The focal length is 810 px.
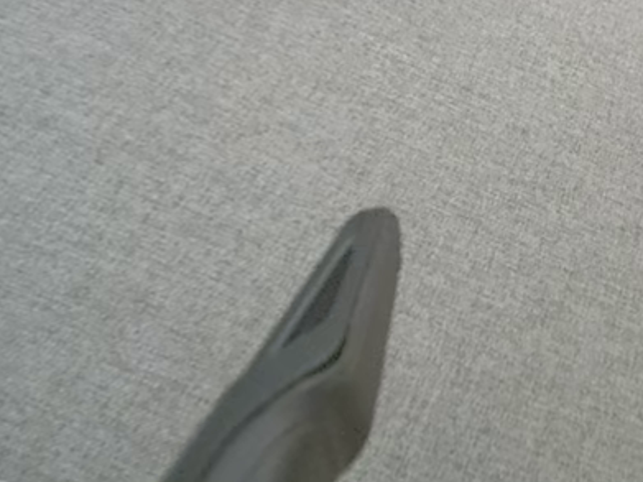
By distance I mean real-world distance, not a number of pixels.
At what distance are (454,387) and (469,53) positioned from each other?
10.6cm

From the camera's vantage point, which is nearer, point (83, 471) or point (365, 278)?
point (365, 278)

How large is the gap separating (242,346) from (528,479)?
70 mm

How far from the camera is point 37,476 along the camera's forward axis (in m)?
0.179

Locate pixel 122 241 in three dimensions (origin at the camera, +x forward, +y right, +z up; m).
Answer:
(0.200, -0.043, 0.001)

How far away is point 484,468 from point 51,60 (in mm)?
146

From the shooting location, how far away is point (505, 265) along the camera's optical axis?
0.667 ft

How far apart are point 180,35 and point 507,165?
0.095 metres

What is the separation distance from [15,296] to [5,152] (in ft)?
0.120

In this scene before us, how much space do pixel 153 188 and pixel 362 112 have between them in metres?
0.056

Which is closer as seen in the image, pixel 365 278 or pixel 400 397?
pixel 365 278

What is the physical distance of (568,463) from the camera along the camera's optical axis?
0.182m

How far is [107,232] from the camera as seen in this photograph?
7.88 inches

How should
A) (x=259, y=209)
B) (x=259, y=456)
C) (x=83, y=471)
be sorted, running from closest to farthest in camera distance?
(x=259, y=456) → (x=83, y=471) → (x=259, y=209)

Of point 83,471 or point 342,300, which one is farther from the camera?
point 83,471

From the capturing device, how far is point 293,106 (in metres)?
0.222

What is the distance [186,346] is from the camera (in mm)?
190

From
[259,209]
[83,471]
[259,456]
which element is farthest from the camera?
[259,209]

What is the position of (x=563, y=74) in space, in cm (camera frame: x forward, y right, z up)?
(24.1, 7.4, 5.2)

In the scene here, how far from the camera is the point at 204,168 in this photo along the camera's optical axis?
0.689 feet

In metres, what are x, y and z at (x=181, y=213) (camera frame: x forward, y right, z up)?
(0.204, -0.031, 0.007)

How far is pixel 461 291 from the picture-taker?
0.199 metres

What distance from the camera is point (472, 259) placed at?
203 mm
